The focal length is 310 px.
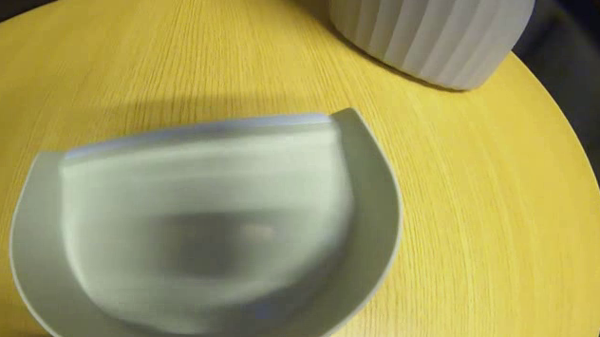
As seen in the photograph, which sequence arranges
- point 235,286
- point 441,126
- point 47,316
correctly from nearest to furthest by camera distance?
point 47,316 < point 235,286 < point 441,126

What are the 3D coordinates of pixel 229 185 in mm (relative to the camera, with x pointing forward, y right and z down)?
(163, -39, 10)

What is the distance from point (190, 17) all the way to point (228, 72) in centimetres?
12.4

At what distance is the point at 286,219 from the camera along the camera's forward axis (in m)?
0.160

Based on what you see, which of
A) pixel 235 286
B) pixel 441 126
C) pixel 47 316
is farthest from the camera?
pixel 441 126

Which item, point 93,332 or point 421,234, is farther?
point 421,234

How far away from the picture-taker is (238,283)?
0.139 meters

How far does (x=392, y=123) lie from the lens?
0.729 feet

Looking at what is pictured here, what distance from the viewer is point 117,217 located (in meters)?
0.143

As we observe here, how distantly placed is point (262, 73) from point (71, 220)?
18.2 centimetres

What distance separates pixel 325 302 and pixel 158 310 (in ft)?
0.274

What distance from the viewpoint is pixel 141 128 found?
186mm

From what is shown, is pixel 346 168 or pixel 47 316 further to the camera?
pixel 346 168

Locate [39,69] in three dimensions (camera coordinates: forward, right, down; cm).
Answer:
(21.6, -24.9, -13.9)

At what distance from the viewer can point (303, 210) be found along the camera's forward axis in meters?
0.164

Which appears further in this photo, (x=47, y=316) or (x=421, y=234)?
(x=421, y=234)

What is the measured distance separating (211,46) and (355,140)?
0.541 ft

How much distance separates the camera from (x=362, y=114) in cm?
22.2

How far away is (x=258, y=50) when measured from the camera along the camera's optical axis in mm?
248

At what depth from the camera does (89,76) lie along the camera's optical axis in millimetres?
213

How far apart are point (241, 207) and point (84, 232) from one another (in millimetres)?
92

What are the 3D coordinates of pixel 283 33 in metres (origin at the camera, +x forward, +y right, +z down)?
(0.271, -0.004, -0.148)

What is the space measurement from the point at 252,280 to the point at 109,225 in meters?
0.087
